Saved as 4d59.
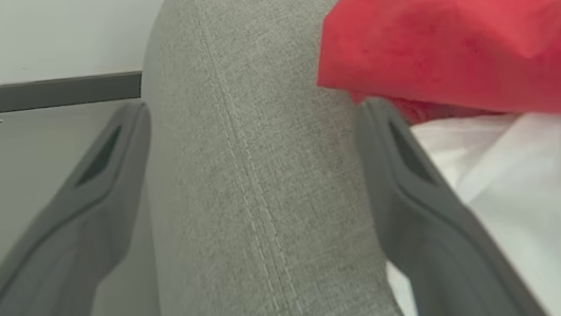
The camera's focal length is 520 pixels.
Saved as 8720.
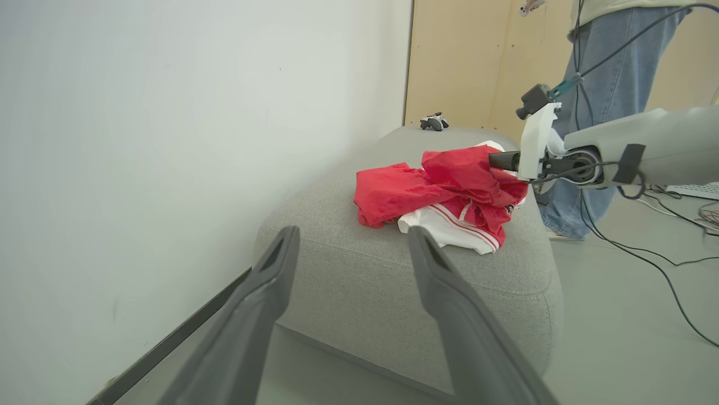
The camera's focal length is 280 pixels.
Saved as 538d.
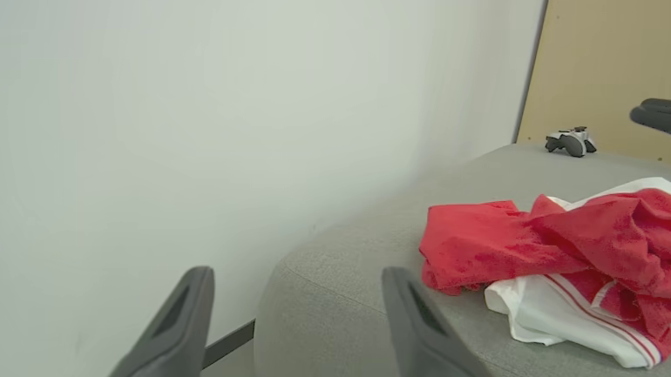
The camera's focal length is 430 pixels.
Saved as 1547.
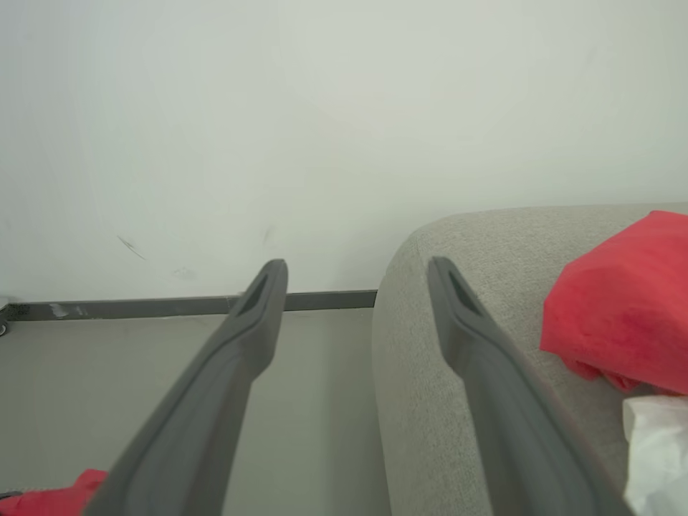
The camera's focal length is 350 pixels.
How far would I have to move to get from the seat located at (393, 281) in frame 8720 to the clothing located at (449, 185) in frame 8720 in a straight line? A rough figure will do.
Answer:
7 inches
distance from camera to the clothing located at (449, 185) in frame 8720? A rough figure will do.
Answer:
18 inches
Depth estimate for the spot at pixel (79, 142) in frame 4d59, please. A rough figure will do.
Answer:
28 inches
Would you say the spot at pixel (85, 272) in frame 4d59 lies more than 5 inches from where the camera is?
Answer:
nope
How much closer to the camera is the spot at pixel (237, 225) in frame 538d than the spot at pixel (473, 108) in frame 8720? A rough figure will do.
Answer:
47 inches
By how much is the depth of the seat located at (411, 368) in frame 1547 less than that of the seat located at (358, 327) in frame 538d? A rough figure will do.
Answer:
8 inches
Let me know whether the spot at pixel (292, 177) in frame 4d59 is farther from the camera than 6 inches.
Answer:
yep
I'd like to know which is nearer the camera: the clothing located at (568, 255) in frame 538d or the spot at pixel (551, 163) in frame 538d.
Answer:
the clothing located at (568, 255) in frame 538d
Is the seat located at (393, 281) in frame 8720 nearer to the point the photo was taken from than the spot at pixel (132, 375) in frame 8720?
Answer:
yep
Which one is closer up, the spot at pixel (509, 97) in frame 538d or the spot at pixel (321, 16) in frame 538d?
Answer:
the spot at pixel (321, 16) in frame 538d
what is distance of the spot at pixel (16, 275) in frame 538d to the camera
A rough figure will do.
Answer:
22 inches
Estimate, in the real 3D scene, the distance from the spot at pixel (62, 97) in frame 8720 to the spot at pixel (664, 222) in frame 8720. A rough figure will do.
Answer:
86 inches
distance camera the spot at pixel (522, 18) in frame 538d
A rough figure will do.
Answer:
74 inches
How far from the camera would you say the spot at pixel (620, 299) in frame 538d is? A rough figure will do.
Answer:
17 inches
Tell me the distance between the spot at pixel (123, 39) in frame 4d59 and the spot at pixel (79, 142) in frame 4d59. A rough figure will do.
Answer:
6 inches
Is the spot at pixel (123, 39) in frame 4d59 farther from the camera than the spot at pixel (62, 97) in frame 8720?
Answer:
yep
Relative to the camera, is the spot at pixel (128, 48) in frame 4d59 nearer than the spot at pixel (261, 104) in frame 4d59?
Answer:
nope
